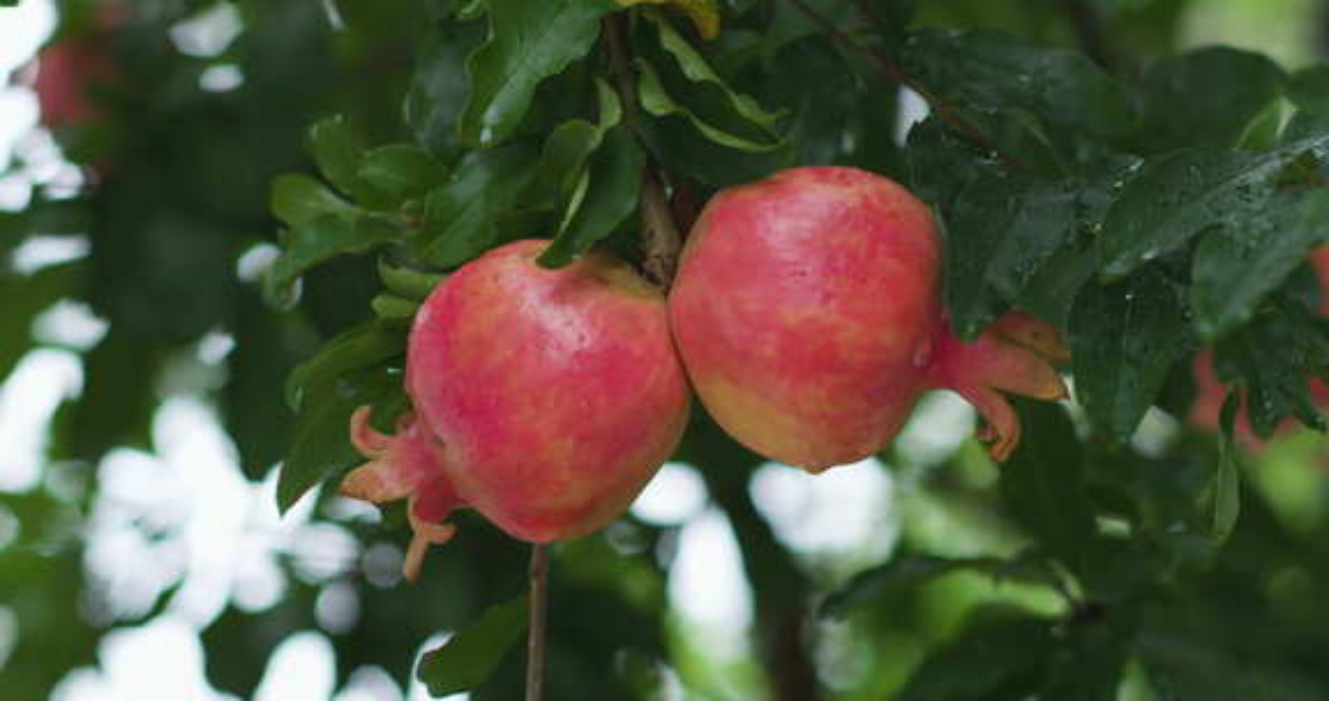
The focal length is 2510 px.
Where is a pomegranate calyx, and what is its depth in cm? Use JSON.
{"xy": [404, 480], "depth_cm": 64.0}
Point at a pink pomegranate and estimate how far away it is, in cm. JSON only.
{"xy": [836, 319], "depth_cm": 58.7}
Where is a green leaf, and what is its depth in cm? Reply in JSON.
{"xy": [926, 573], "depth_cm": 84.9}
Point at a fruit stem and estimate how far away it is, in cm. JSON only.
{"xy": [651, 171], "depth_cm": 65.5}
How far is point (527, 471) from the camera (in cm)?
59.8
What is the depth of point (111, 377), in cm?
101.3
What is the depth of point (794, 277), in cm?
59.1
